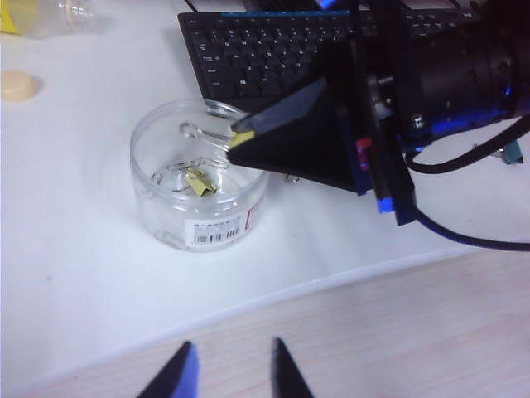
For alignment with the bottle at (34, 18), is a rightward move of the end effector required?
no
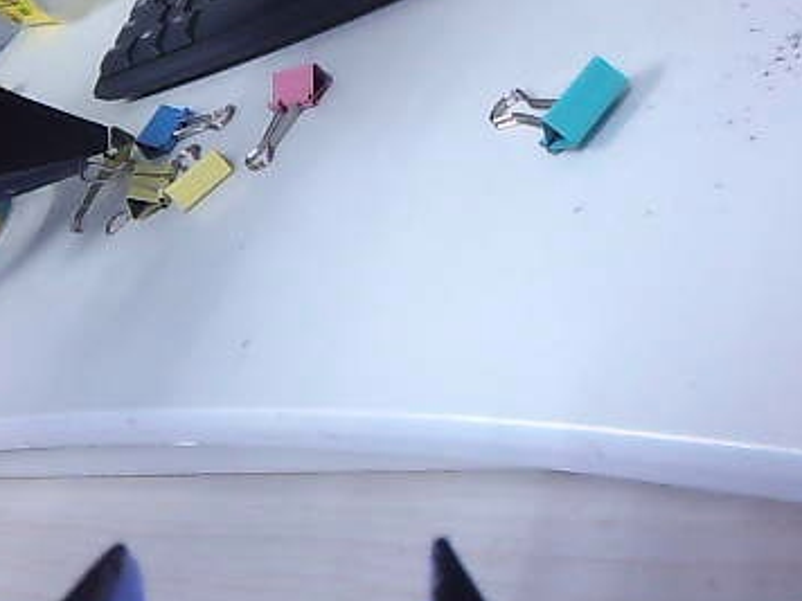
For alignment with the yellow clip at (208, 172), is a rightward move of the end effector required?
no
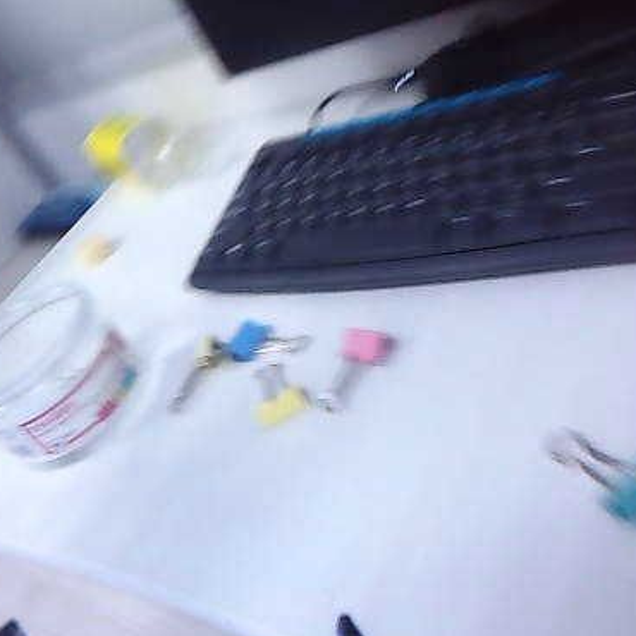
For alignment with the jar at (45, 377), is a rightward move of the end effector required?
no
